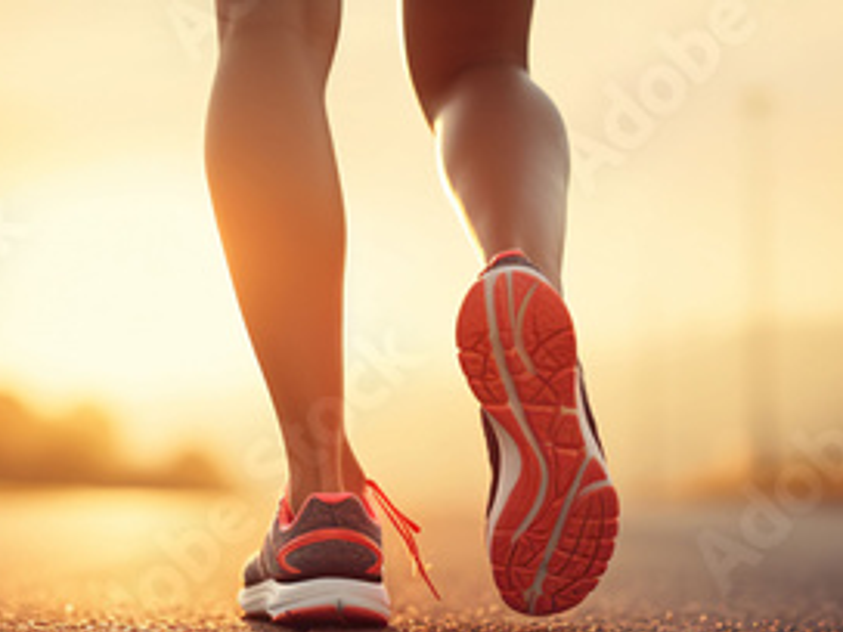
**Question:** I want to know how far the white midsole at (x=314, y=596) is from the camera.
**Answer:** Around 1270 mm.

